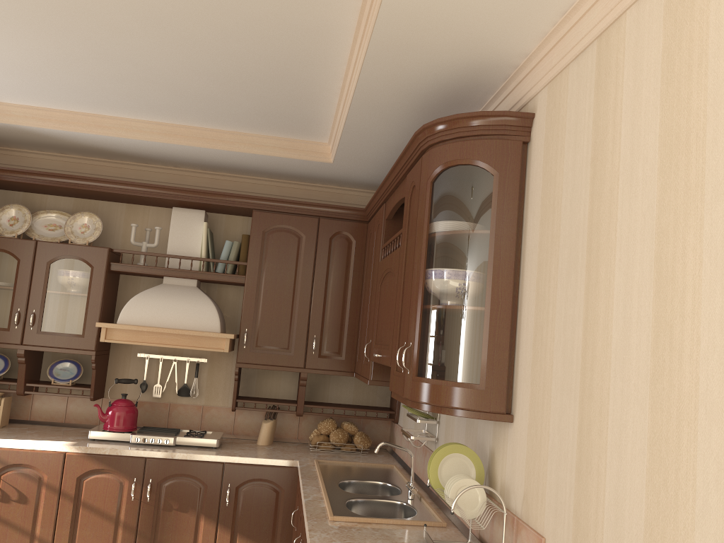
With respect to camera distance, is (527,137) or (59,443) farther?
(59,443)

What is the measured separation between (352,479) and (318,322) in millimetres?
1040

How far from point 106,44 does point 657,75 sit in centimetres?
209

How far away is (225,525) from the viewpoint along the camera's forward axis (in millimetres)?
3301

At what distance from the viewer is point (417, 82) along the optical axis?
7.82 feet

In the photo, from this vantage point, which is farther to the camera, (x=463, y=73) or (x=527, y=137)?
(x=463, y=73)

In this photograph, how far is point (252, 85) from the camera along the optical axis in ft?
9.27

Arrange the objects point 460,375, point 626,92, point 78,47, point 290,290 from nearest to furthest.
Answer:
point 626,92
point 460,375
point 78,47
point 290,290

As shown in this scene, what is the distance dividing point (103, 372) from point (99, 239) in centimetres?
83

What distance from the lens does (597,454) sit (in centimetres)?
148

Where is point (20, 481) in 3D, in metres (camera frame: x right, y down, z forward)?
(-1.74, 1.07, 3.20)

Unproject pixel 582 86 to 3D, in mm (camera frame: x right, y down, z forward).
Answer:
(619, -518, 1756)

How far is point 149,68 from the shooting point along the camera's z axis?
2738 millimetres

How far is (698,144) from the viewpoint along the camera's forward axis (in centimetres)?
122

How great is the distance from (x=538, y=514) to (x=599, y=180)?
93cm

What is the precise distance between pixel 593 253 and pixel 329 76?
1495 mm

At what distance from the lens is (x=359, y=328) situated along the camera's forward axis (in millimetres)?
3755

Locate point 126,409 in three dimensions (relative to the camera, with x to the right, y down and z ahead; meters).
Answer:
(-1.31, 0.77, 3.47)

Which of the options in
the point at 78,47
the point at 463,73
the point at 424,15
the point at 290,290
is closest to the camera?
the point at 424,15

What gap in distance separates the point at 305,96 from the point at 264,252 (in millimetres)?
1167

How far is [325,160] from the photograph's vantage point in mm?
3584

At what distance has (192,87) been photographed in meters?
2.90

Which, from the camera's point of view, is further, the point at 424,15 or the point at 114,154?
the point at 114,154
